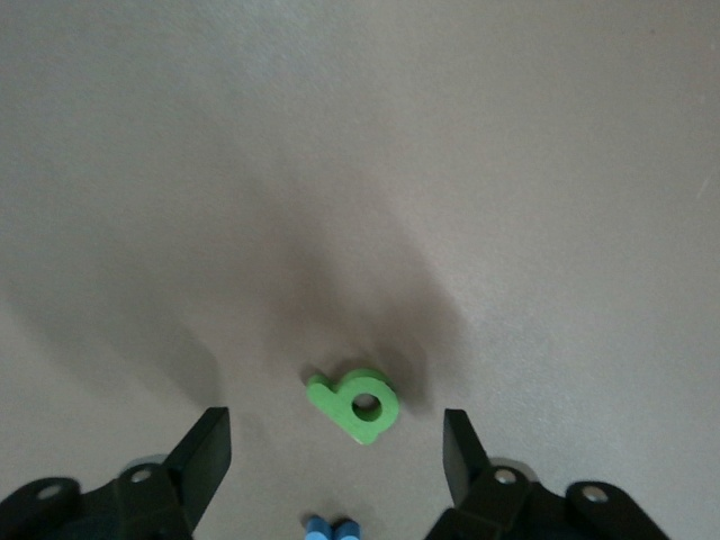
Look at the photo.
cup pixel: No cup in view.
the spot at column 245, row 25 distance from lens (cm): 14.2
